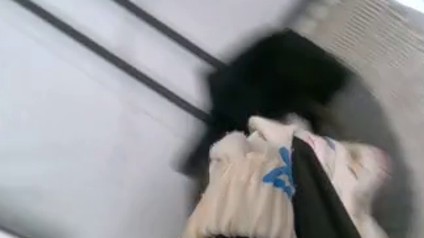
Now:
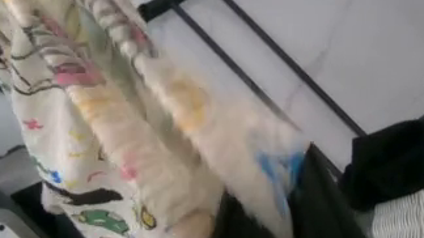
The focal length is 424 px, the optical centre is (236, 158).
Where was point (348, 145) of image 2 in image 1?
[205, 78]
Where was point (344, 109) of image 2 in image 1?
[191, 37]
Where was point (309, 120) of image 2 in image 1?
[153, 59]
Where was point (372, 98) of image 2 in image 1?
[219, 19]
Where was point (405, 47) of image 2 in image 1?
out of view
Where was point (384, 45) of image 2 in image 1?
out of view
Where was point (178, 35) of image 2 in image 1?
out of view
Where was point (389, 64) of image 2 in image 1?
out of view
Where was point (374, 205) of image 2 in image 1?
hidden
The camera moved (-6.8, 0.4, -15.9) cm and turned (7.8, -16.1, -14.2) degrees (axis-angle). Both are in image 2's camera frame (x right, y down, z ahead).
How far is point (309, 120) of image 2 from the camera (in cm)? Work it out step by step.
In image 1: (153, 59)
Lens distortion: small
Corrected for the turn = (153, 59) rotated by (-7.8, 16.1, 14.2) degrees = (292, 117)
Parallax in x = 292 - 309 = -17 px
Pixels from centre = 292 - 236 = 56 px
Depth = (focal length * move right - pixels from centre * move ahead) / parallax = (424 * (-6.8) - 56 * (-15.9)) / (-17) = (-2883.2 - (-890.4)) / (-17) = -1992.8 / (-17) = 117.2 cm
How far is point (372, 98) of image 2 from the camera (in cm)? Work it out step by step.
In image 1: (219, 19)
Lens distortion: small
Corrected for the turn = (219, 19) rotated by (-7.8, 16.1, 14.2) degrees = (366, 91)
Parallax in y = 91 - 98 = -7 px, too small to triangulate
Depth by eye: about 123.1 cm
